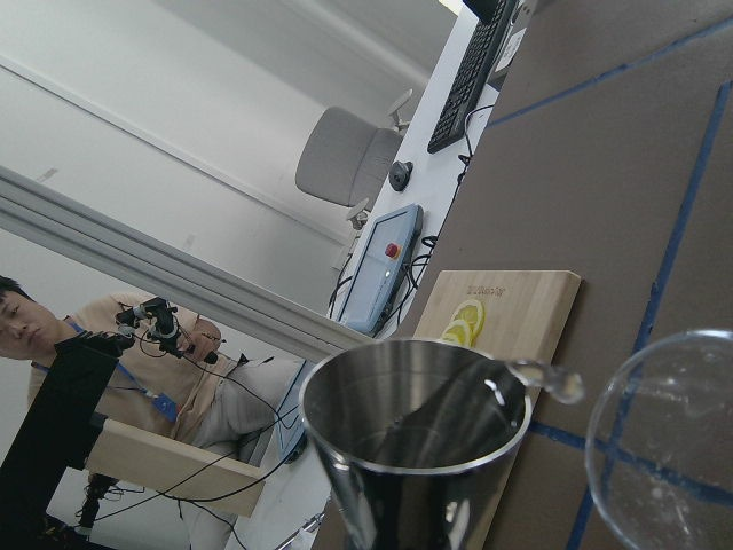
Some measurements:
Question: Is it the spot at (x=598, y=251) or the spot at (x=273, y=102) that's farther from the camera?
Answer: the spot at (x=273, y=102)

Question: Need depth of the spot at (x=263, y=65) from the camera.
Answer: 2.66 metres

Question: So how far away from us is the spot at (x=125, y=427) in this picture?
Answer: 1.22 metres

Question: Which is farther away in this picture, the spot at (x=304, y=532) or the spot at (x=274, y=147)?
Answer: the spot at (x=274, y=147)

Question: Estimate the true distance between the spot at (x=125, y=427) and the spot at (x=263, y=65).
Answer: 2.01 metres

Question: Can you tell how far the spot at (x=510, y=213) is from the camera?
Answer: 0.65 metres

